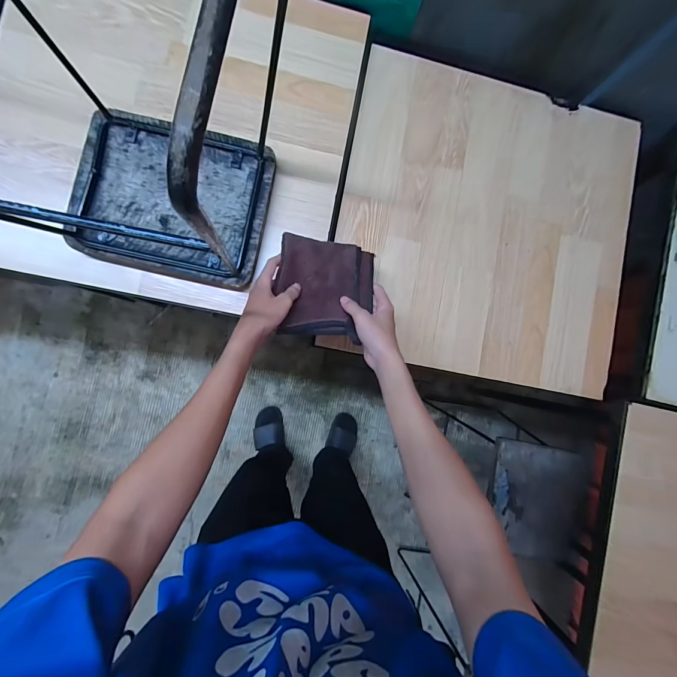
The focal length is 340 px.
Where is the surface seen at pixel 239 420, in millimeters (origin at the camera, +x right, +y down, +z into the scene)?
(-385, 318, 1332)

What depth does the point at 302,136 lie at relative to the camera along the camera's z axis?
0.605 meters

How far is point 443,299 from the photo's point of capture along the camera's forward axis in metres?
0.663

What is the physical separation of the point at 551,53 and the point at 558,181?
0.231m

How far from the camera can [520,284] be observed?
26.68 inches

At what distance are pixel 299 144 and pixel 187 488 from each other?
1.830 ft

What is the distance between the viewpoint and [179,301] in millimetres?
582

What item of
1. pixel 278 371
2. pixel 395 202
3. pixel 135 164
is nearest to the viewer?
pixel 135 164

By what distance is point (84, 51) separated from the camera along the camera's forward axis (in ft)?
1.941

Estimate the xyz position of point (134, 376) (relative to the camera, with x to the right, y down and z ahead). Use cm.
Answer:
(-76.4, 14.2, 128.4)

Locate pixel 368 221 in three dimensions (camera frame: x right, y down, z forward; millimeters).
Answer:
(56, -221, 649)

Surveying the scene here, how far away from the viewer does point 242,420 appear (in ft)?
4.383

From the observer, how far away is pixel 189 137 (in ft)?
0.359

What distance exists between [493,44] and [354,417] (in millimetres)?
1166

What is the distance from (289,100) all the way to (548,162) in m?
0.531

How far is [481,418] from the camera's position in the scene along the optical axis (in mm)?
1443

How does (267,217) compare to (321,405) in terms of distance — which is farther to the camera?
(321,405)

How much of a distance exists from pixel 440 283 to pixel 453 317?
2.75 inches

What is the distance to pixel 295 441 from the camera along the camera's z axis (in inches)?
53.07

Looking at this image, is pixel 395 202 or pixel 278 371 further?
pixel 278 371

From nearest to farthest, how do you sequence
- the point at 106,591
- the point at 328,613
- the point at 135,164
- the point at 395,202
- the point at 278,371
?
the point at 106,591 → the point at 328,613 → the point at 135,164 → the point at 395,202 → the point at 278,371

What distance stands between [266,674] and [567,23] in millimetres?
992
